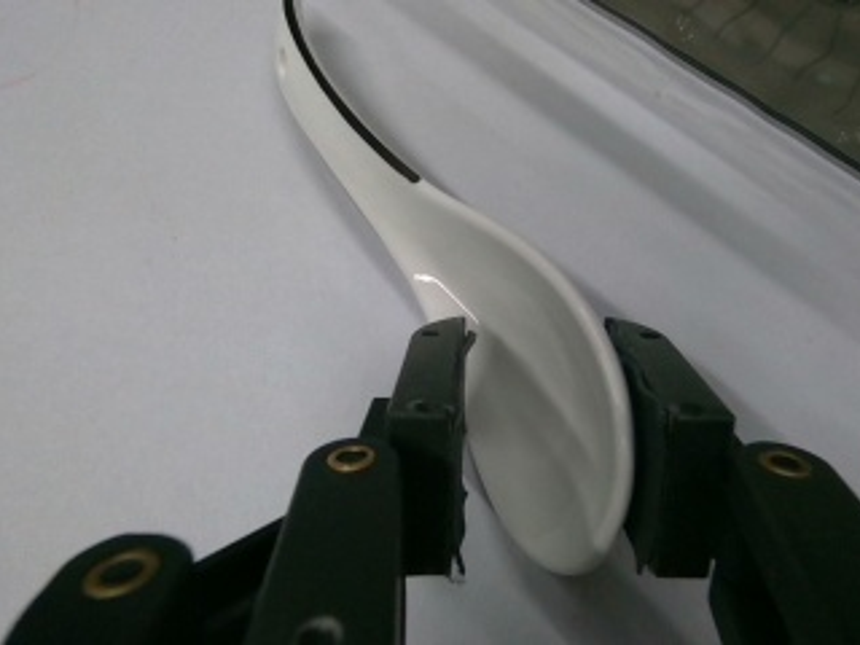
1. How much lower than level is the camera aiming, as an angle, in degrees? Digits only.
71
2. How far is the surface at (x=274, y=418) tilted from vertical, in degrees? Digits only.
90
